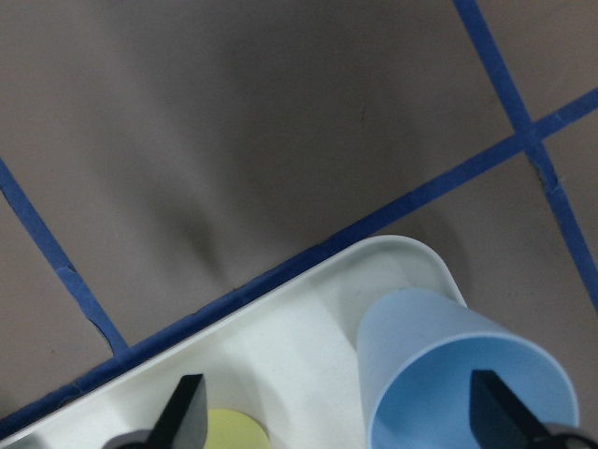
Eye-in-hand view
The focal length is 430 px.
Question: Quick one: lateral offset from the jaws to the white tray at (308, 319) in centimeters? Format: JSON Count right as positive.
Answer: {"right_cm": -0.9}

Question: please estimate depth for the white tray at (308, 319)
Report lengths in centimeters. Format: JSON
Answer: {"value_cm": 23.2}

